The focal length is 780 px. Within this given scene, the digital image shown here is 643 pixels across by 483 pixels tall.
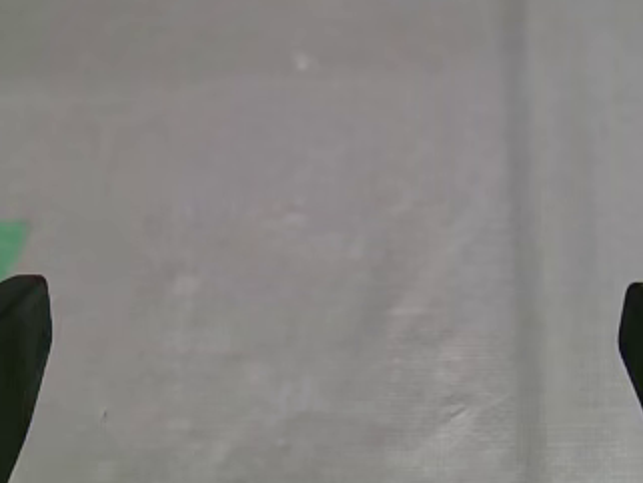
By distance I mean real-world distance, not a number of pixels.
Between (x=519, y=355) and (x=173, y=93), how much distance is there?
0.463 ft

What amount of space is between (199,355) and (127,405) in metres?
0.03

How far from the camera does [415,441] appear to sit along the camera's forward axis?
0.836 feet

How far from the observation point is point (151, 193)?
24.8 centimetres

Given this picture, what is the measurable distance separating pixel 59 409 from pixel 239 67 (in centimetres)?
12.4

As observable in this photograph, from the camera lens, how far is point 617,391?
262 mm

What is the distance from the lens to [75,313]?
24.5 centimetres

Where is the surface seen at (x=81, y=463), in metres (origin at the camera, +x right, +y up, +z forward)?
(-0.076, -0.070, 0.245)

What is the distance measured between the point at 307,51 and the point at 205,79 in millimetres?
35

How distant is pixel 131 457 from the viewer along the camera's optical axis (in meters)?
0.25

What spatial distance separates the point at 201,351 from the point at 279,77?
92mm

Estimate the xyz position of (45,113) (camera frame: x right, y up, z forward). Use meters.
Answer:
(-0.090, 0.042, 0.245)

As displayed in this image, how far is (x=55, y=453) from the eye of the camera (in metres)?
0.24

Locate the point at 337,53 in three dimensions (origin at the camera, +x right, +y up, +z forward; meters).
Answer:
(0.005, 0.063, 0.253)

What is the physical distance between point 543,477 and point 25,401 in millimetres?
202

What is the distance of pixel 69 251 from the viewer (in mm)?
245

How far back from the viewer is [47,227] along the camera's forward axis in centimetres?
24.5

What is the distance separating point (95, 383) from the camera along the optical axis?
9.67 inches
